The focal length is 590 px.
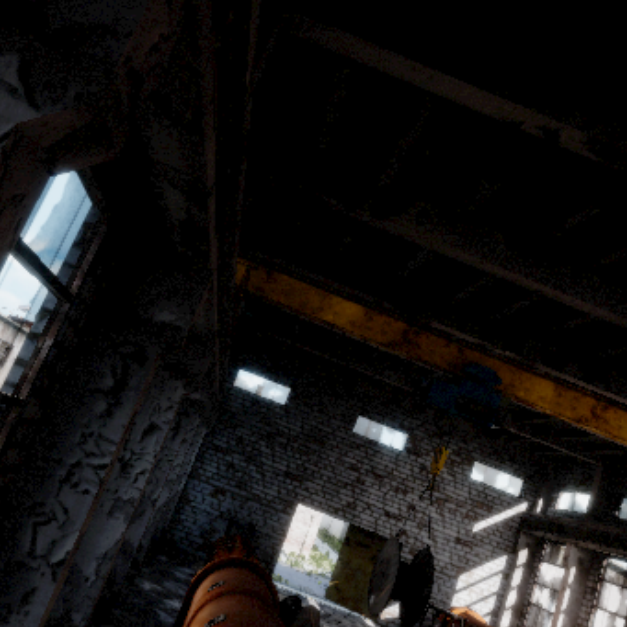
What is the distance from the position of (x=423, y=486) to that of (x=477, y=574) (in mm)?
4897

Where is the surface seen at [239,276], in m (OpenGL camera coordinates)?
(-1.39, 0.64, -10.92)

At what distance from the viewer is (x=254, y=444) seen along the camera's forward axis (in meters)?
28.3

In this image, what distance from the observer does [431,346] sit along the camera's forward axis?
13.1 metres

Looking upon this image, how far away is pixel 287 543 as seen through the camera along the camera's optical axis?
45134 millimetres

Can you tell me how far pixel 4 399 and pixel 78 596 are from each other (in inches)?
249

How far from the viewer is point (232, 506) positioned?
90.0ft

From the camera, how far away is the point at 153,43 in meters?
2.36

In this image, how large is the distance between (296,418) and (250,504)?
15.4 ft

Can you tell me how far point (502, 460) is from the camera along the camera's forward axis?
30.0 metres

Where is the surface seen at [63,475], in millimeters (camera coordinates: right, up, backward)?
(-2614, -1702, -5946)

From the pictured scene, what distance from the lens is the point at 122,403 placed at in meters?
6.21

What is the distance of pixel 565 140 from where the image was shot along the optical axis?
8.20 m

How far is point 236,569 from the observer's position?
48.2 ft

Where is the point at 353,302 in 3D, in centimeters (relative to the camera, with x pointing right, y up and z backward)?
(86, 20, -1306)
